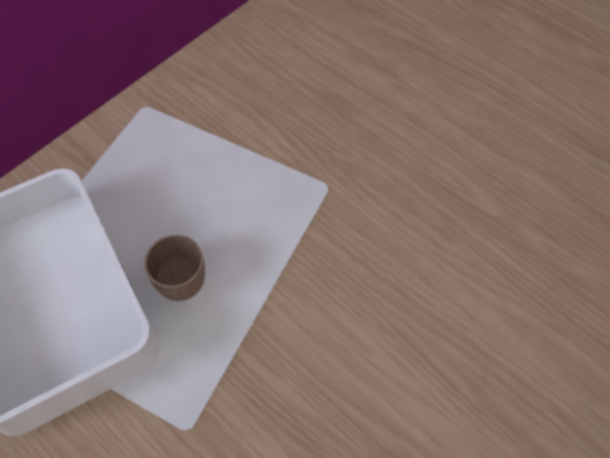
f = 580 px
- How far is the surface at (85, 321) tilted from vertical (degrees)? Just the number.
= 90
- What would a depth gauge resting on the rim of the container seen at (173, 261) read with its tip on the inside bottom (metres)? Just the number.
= 0.040
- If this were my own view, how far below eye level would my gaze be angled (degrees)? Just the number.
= 61
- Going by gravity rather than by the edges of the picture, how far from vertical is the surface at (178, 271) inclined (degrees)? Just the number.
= 90
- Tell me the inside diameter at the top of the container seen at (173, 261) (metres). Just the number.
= 0.052
